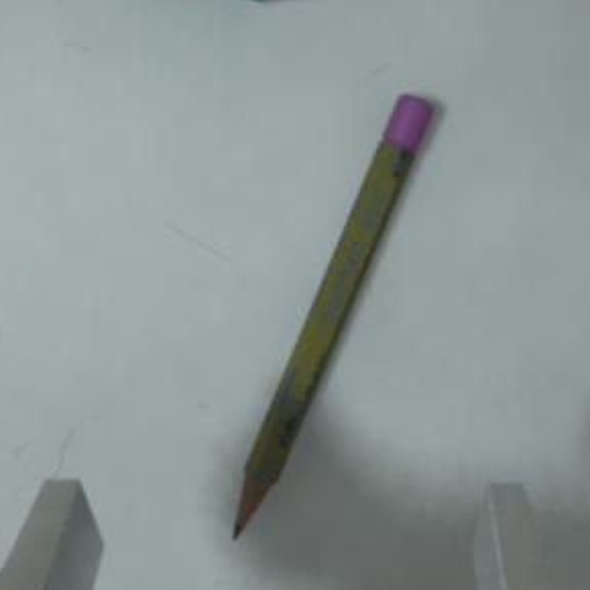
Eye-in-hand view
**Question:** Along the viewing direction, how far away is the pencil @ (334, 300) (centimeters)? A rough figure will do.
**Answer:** About 19 cm

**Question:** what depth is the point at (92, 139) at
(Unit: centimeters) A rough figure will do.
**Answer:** About 19 cm

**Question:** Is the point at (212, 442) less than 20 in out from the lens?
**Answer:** Yep

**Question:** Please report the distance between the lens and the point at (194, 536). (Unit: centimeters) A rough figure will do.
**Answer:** About 21 cm

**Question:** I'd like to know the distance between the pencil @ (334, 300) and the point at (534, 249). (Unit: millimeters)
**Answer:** About 55 mm

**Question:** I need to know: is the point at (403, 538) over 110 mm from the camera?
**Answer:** Yep

